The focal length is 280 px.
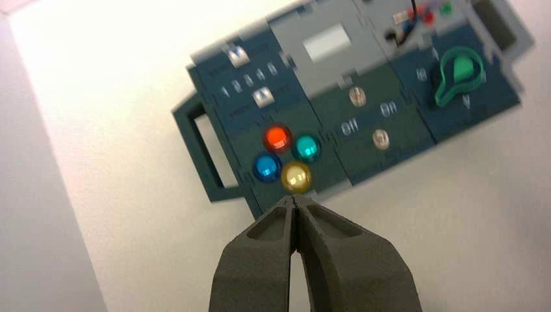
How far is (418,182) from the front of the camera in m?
0.38

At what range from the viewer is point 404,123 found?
1.000 feet

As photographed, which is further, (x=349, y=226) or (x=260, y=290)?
(x=349, y=226)

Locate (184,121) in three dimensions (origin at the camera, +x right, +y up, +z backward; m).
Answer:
(-0.104, 0.041, -0.327)

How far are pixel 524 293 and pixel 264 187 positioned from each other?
1.175 ft

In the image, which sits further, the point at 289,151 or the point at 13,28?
the point at 13,28

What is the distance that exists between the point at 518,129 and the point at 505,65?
0.12 m

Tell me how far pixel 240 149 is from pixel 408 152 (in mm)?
182

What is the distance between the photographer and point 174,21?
0.44m

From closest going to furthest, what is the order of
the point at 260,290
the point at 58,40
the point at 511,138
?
the point at 260,290, the point at 511,138, the point at 58,40

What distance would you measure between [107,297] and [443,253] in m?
0.47

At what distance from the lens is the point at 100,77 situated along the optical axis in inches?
17.32

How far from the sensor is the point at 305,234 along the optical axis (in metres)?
0.11

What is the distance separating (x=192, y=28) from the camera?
17.13 inches

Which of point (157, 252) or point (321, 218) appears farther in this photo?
point (157, 252)

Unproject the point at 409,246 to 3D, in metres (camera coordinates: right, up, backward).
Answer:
(0.178, -0.119, -0.372)

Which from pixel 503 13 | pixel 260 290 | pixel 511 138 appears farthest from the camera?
pixel 511 138

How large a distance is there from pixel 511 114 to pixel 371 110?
0.23 metres

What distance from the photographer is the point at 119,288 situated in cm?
39.9

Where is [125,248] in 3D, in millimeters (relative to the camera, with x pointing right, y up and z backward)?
(-217, -133, -405)

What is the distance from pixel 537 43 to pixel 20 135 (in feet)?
2.49

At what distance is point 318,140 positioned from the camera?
0.31 m

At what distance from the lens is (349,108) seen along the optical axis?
31.2 centimetres
